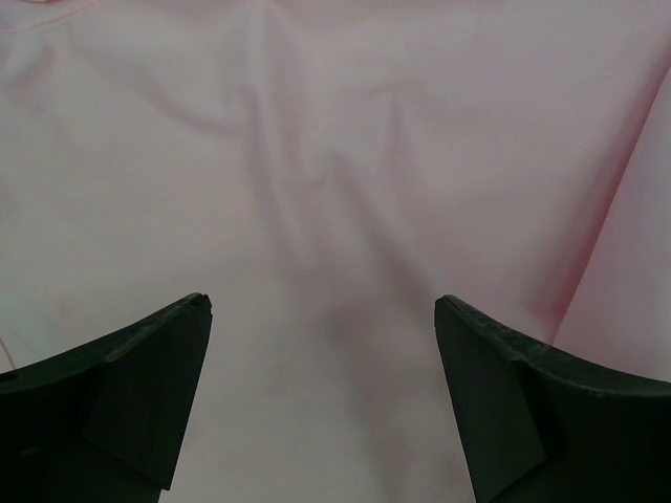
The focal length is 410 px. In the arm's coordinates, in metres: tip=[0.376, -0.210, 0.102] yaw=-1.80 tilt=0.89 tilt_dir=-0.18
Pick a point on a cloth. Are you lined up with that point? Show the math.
Cloth: pixel (322, 165)
Where the gripper would land if lowered straight down: (337, 286)
Offset right in the picture ≈ -0.007 m
Offset up in the picture ≈ 0.067 m
Picture right, in the arm's axes = (cos(yaw), sin(yaw)) = (cos(-1.80), sin(-1.80)) = (-0.227, -0.974)
Picture up, in the arm's axes = (-sin(yaw), cos(yaw)) = (0.974, -0.227)
Move = offset right * picture right + offset up * picture up = -0.007 * (-0.227, -0.974) + 0.067 * (0.974, -0.227) = (0.067, -0.008) m
Target = tip + move = (0.376, -0.210) + (0.067, -0.008) = (0.443, -0.218) m
Distance to move = sqrt(0.067^2 + (-0.008)^2) = 0.067 m
Lined up (within 0.02 m)? 0.067 >= 0.02, so no
